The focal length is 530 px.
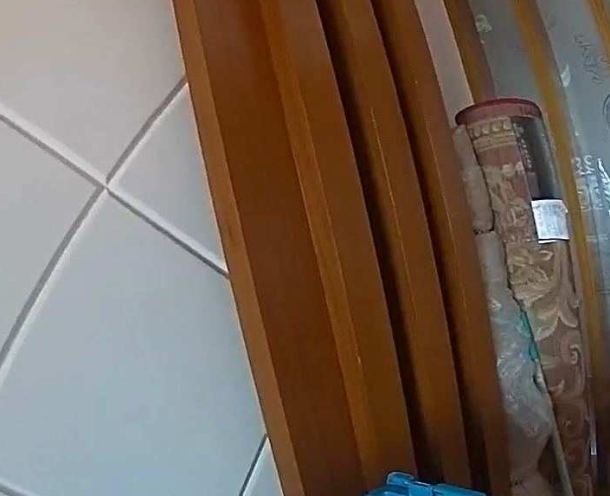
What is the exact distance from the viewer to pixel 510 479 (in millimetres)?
964

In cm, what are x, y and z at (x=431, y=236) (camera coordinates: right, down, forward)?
(22.4, -2.5, 93.7)

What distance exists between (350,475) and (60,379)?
1.479ft

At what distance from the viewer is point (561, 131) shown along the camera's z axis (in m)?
1.23

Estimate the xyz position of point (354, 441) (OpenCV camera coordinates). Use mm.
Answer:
(75, 290, 762)

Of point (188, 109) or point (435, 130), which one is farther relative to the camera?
point (435, 130)

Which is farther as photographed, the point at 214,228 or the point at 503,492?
the point at 503,492

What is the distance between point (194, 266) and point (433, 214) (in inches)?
16.93

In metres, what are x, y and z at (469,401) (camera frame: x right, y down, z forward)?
(0.307, 0.275, 0.922)

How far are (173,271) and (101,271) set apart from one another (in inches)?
4.28

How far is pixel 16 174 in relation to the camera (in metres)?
0.64

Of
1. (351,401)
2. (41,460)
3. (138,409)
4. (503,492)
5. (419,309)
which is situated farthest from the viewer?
(503,492)

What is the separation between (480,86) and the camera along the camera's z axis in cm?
138.4

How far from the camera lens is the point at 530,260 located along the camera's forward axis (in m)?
1.06

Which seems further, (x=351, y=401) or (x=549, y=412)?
(x=549, y=412)

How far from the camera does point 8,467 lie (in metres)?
0.55

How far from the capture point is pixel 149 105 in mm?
773

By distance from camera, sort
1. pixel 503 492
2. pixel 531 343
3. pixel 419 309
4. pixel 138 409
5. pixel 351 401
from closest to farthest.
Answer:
pixel 138 409 < pixel 351 401 < pixel 419 309 < pixel 503 492 < pixel 531 343

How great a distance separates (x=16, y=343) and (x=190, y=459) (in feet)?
1.00

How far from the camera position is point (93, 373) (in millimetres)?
652

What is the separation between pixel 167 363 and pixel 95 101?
0.40 meters

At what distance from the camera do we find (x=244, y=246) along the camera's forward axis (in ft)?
2.31

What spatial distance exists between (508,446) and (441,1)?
3.938ft
